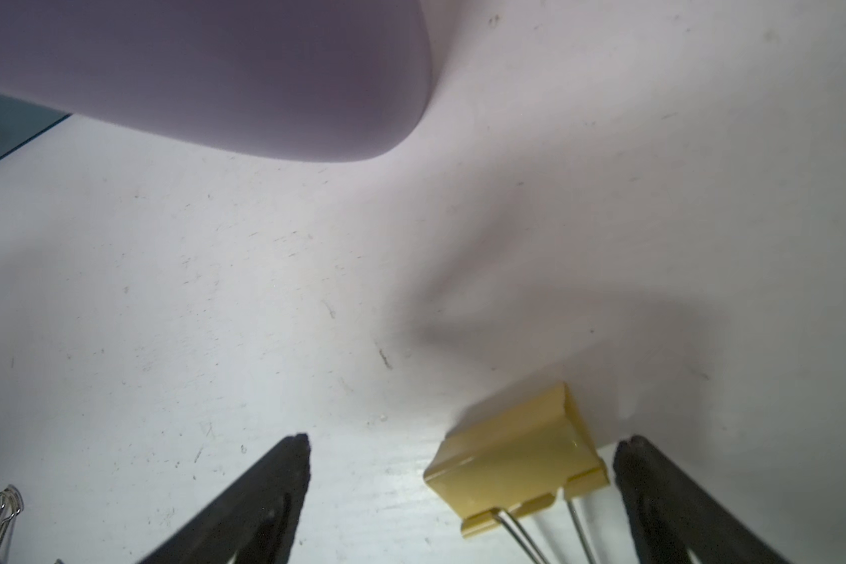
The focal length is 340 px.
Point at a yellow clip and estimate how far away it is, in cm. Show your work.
Position in the image: (503, 465)
Edge pixels: (445, 500), (587, 431)
Size in pixels = sqrt((587 - 445)^2 + (500 - 431)^2) = 158 px
True size: about 5.2 cm
Depth = focal length * true size / size in pixels = 340 * 5.2 / 158 = 11.2 cm
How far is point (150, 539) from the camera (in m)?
0.180
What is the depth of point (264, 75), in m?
0.066
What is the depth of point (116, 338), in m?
0.188
